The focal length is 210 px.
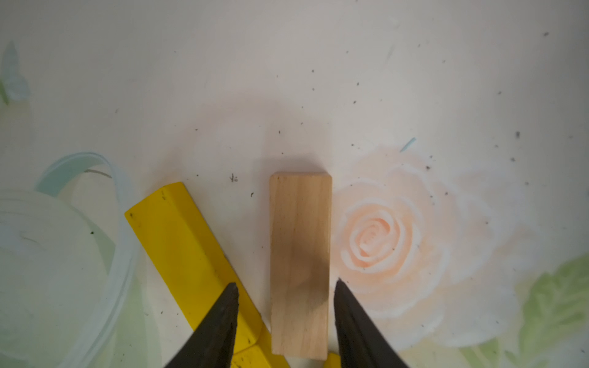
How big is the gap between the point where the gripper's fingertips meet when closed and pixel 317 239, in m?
0.027

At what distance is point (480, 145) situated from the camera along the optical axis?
96 mm

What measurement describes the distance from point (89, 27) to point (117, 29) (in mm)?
18

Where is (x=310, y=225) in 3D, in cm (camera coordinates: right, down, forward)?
(1.1, 2.2, 10.1)

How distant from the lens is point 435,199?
102mm

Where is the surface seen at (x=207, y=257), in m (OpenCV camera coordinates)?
(-0.043, 0.039, 0.109)

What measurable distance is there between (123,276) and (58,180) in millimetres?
71

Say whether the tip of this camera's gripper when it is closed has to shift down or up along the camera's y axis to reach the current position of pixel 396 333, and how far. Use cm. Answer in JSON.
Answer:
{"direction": "down", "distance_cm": 3.1}

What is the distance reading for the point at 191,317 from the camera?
114mm

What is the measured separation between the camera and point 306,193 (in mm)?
99

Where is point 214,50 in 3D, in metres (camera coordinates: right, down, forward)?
(-0.039, -0.062, 0.108)

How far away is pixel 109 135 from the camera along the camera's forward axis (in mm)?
123

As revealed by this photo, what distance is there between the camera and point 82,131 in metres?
0.126

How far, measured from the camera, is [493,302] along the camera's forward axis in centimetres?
10.5

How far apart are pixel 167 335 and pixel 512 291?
0.662 ft

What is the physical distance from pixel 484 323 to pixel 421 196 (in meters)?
0.072

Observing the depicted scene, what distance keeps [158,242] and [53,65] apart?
11.9 centimetres

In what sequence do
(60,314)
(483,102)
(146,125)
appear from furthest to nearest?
(60,314), (146,125), (483,102)

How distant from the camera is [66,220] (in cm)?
13.7

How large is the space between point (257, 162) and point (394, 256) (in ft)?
0.285

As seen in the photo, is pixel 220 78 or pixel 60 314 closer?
pixel 220 78

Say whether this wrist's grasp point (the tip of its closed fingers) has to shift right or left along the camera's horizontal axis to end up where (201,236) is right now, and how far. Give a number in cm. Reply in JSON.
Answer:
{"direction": "left", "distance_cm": 4.7}

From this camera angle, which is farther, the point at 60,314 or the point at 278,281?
the point at 60,314

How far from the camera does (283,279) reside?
0.108 meters

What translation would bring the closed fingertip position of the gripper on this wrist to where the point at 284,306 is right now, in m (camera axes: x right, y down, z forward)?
(-0.002, 0.014, 0.015)

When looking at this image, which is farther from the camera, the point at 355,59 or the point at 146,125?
the point at 146,125

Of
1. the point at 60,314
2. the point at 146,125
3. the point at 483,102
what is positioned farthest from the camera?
the point at 60,314
